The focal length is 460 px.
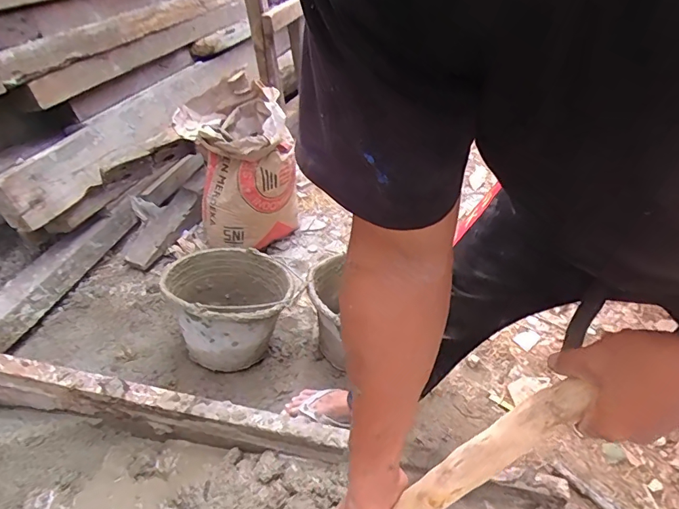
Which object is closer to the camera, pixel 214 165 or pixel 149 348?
pixel 149 348

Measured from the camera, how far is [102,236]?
1.524 meters

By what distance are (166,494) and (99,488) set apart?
0.485 ft

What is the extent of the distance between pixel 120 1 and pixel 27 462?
69.45 inches

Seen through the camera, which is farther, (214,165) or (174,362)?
(214,165)

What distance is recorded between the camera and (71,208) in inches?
56.91

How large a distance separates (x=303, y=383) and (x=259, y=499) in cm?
32.7

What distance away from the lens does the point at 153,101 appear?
171.9 centimetres

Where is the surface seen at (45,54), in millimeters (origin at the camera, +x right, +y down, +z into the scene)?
(-1038, -705, 1628)

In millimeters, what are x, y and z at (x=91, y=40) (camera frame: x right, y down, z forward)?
(-937, -807, 1743)

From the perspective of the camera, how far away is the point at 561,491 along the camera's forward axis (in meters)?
0.821

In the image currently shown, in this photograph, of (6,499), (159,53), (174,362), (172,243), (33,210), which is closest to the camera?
(6,499)

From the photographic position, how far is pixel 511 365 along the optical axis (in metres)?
1.232

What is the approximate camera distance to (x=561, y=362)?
1.268ft

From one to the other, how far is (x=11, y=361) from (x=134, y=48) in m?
1.321

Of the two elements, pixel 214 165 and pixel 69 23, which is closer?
pixel 214 165

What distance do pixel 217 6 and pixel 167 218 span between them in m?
1.007

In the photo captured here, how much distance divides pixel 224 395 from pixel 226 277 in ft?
1.050

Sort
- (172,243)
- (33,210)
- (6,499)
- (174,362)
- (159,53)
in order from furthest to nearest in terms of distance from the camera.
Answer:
(159,53)
(172,243)
(33,210)
(174,362)
(6,499)

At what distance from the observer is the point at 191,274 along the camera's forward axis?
1.203 m

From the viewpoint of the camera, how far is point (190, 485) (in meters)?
0.883

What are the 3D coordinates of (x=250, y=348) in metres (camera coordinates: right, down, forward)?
(-0.215, 0.229, 1.121)

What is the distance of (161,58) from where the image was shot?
186.4 centimetres
